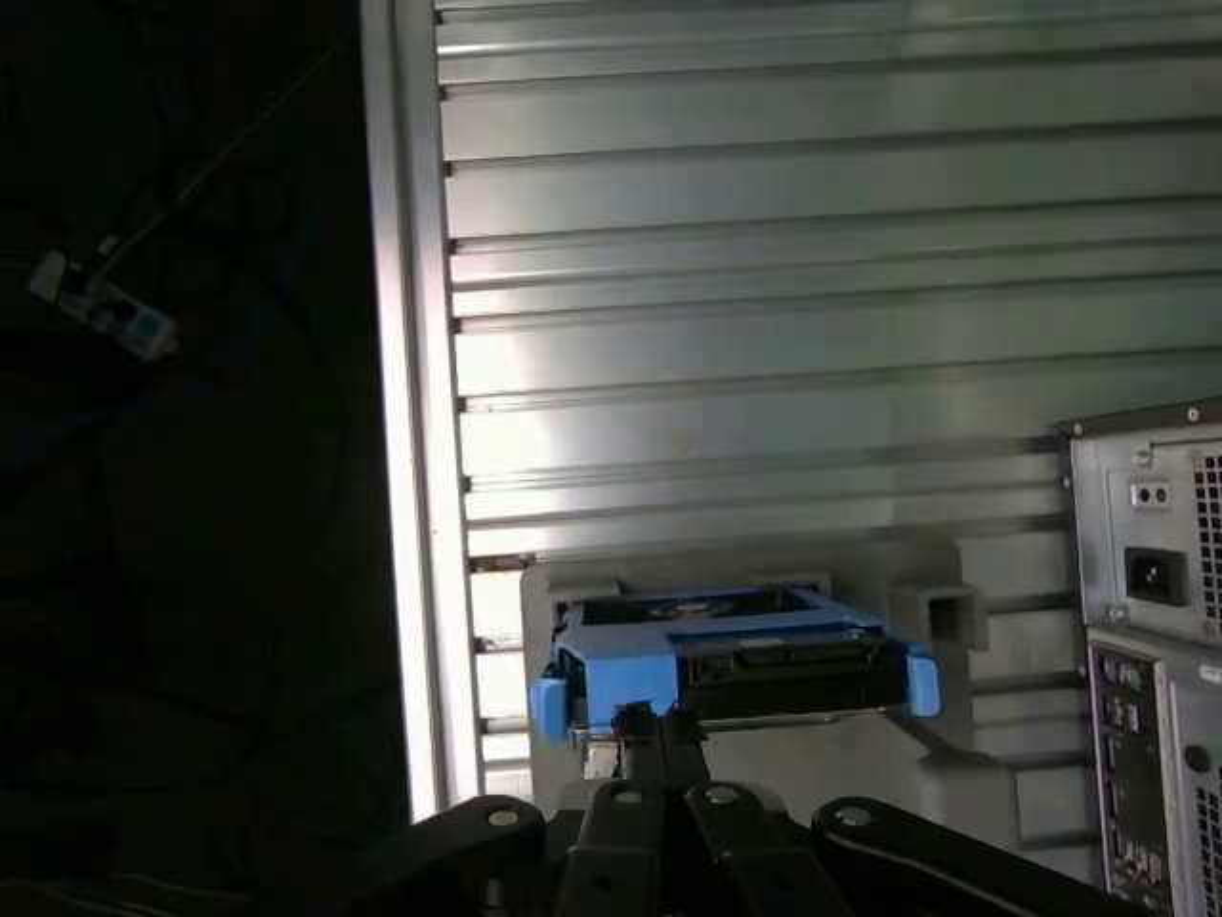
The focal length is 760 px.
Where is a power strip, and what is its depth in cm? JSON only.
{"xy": [146, 333], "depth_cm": 116.1}
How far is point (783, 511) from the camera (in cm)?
37.6
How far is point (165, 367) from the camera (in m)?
1.172
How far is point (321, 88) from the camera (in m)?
1.203
